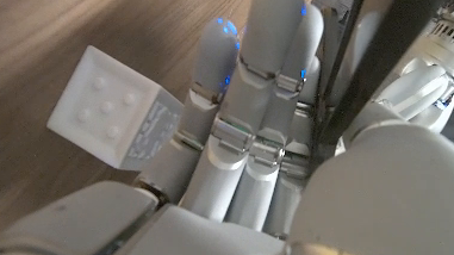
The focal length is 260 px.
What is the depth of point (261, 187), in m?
0.10
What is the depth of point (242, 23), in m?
0.37
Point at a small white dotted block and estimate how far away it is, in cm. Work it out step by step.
Pixel: (110, 120)
Edges: (93, 154), (139, 74)
Size in the image = √((139 − 93)² + (154 − 74)²) = 92 px
Real size ≈ 5.3 cm
Distance = focal length × real size ÷ size in the image = 260 × 5.3 ÷ 92 = 15.0 cm
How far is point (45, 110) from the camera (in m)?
0.15
